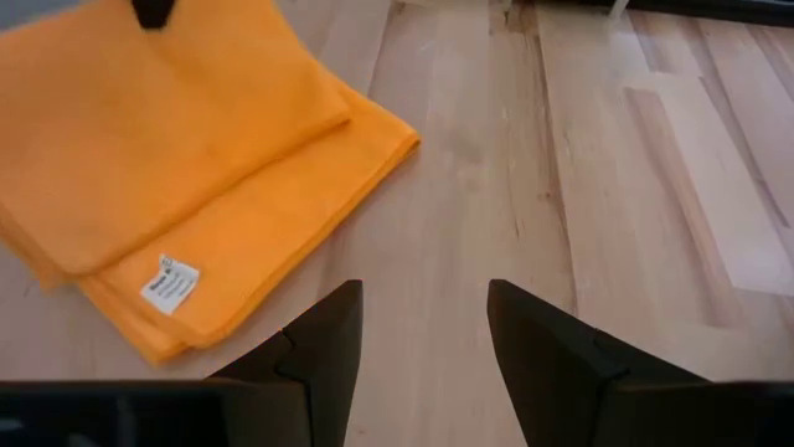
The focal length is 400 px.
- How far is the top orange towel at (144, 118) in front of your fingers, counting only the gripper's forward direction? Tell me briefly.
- About 12.5 cm along the axis.
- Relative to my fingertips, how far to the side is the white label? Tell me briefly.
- Something like 11.9 cm left.
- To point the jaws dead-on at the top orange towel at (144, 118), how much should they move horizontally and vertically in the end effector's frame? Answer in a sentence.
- Shift it 14.4 cm left and 3.4 cm up.
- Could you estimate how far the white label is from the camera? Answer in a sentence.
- I'd say 19.5 cm.
